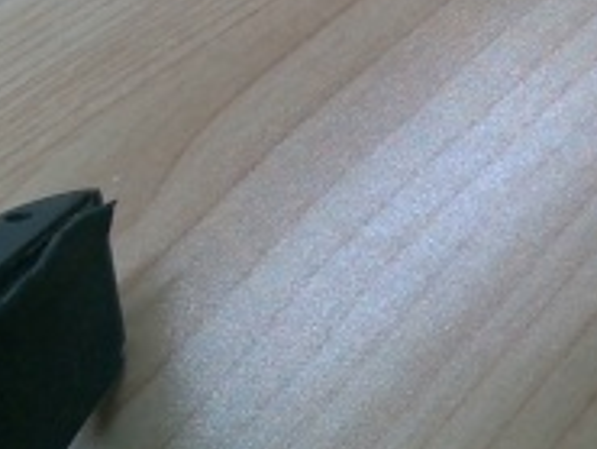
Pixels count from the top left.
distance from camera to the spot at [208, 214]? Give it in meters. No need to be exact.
0.11 meters.
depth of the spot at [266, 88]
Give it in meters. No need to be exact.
I'd estimate 0.12 meters.
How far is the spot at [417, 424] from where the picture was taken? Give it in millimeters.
It's 92 millimeters away.
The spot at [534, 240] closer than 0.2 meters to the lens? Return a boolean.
true
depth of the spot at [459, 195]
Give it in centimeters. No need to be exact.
Around 11 centimeters.
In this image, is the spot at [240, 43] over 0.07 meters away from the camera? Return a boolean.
true
